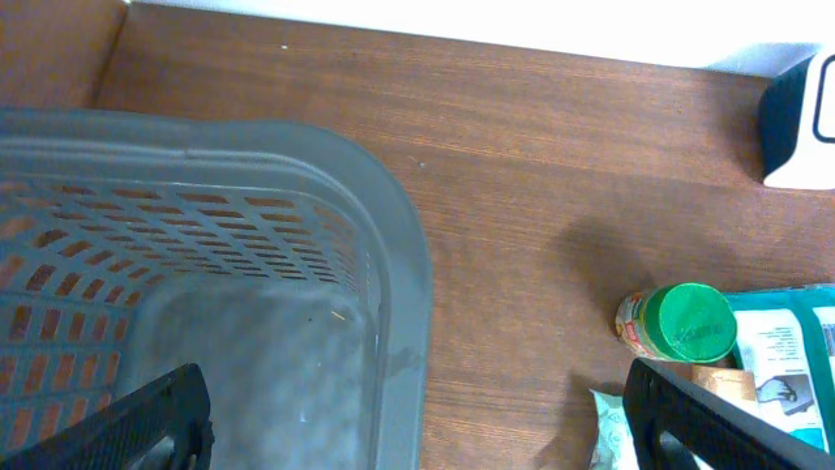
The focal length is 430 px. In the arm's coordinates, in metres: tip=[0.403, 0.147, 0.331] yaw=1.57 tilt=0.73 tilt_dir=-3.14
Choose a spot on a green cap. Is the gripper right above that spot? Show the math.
Green cap: pixel (688, 315)
Where the gripper would land: (416, 374)
Gap right in the image ≈ 0.227 m
Gap up in the image ≈ 0.040 m
Image right, in the arm's axes = (cos(yaw), sin(yaw)) = (cos(1.57), sin(1.57)) = (0.001, 1.000)
Image up, in the arm's axes = (-sin(yaw), cos(yaw)) = (-1.000, 0.001)
Move = gap right * image right + gap up * image up = 0.227 * (0.001, 1.000) + 0.040 * (-1.000, 0.001) = (-0.040, 0.227) m
Goal = tip + move = (0.403, 0.147) + (-0.040, 0.227) = (0.363, 0.374) m
Distance to move = sqrt((-0.040)^2 + 0.227^2) = 0.230 m
Lined up (within 0.02 m)? 0.230 >= 0.02, so no
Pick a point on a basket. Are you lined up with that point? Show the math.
Basket: pixel (213, 243)
Where the gripper would land: (416, 374)
Gap right in the image ≈ -0.146 m
Gap up in the image ≈ 0.081 m
Image right, in the arm's axes = (cos(yaw), sin(yaw)) = (cos(1.57), sin(1.57)) = (0.001, 1.000)
Image up, in the arm's axes = (-sin(yaw), cos(yaw)) = (-1.000, 0.001)
Move = gap right * image right + gap up * image up = -0.146 * (0.001, 1.000) + 0.081 * (-1.000, 0.001) = (-0.081, -0.146) m
Goal = tip + move = (0.403, 0.147) + (-0.081, -0.146) = (0.322, 0.001) m
Distance to move = sqrt((-0.081)^2 + (-0.146)^2) = 0.167 m
Lined up (within 0.02 m)? 0.167 >= 0.02, so no
